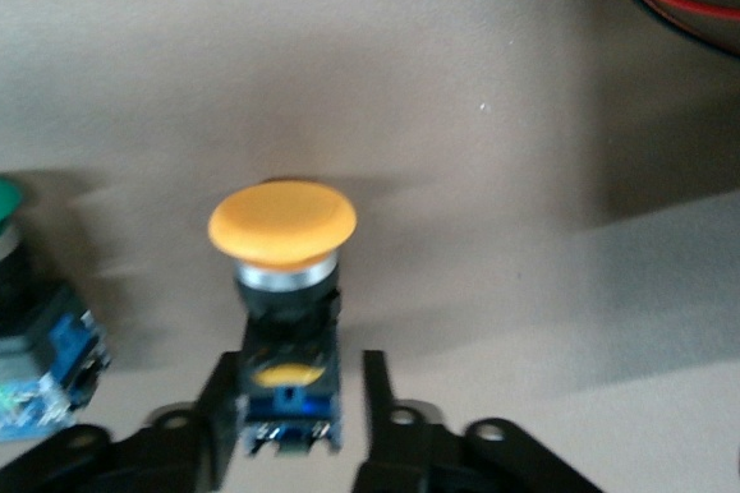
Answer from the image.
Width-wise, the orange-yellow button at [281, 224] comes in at 0.04 m.
